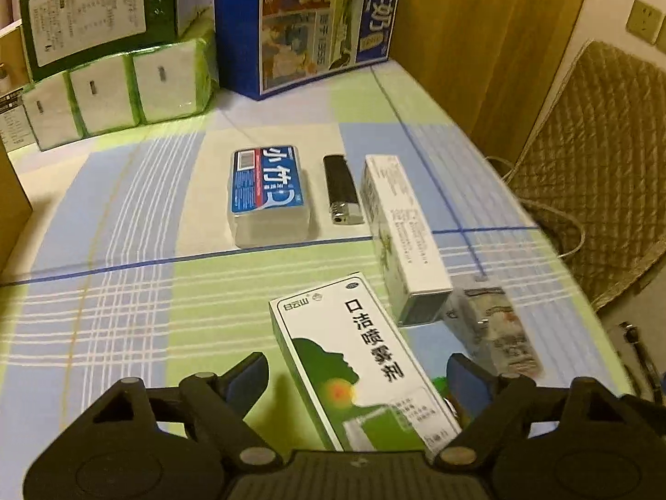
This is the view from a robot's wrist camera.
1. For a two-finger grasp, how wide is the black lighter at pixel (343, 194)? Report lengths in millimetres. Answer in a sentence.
A grasp on the black lighter at pixel (343, 194) requires a jaw opening of about 23 millimetres.
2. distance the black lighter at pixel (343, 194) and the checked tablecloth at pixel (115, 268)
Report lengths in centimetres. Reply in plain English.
Straight-line distance, the black lighter at pixel (343, 194) to the checked tablecloth at pixel (115, 268): 18.7 centimetres.
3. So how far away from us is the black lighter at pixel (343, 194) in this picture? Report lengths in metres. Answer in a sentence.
The camera is separated from the black lighter at pixel (343, 194) by 0.269 metres.
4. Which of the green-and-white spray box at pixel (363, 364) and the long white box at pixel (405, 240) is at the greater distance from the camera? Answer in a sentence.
Ranking the green-and-white spray box at pixel (363, 364) and the long white box at pixel (405, 240) by depth, the farther comes out as the long white box.
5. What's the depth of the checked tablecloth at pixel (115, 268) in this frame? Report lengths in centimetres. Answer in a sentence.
The checked tablecloth at pixel (115, 268) is at a depth of 20.7 centimetres.
